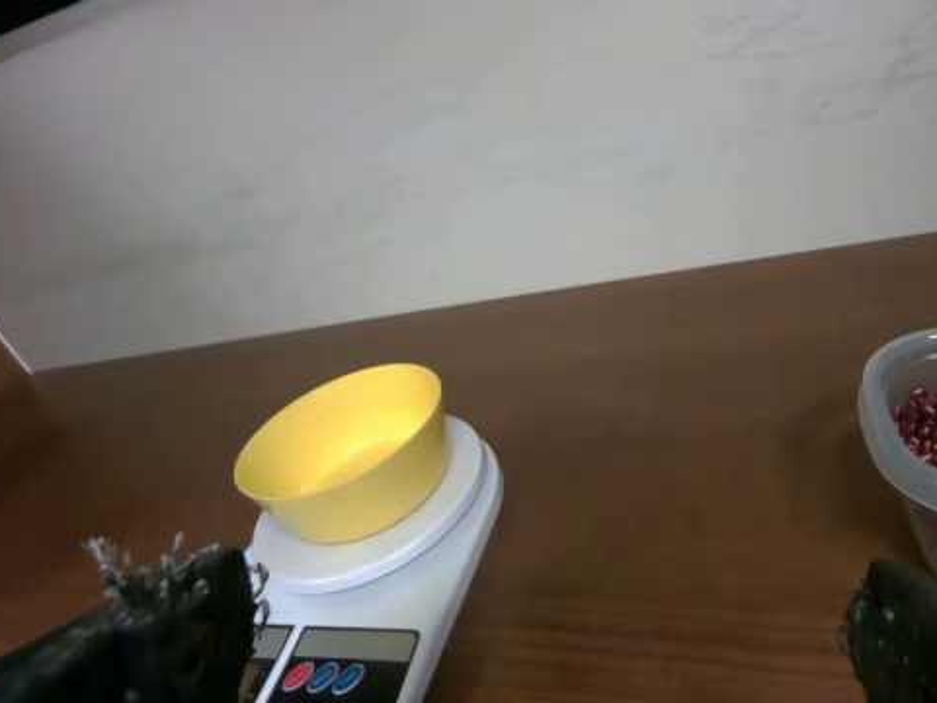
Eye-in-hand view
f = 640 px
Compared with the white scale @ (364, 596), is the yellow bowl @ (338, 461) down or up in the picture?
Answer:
up
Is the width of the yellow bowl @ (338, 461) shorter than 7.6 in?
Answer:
yes
